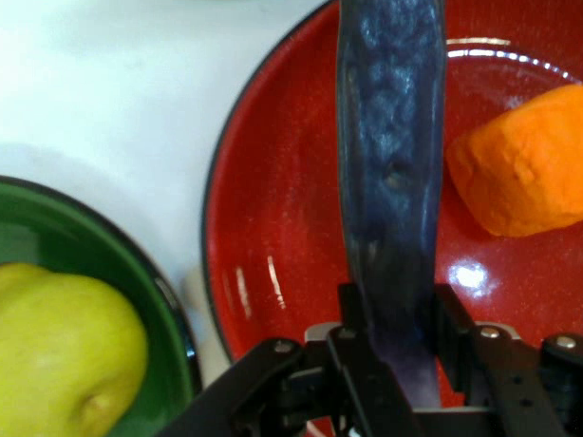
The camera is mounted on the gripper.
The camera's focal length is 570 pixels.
Prompt: How far does the camera sit from the yellow-green fruit?
Response: approximately 22.2 cm

Prompt: Which is farther away in this picture, the red plate at column 273, row 237 or point column 470, row 139?
Response: the red plate at column 273, row 237

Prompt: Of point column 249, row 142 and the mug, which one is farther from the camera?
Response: I don't see the mug anywhere in the frame.

Prompt: Any idea how far point column 172, row 272 is from point column 216, row 91?
Response: approximately 9.5 cm

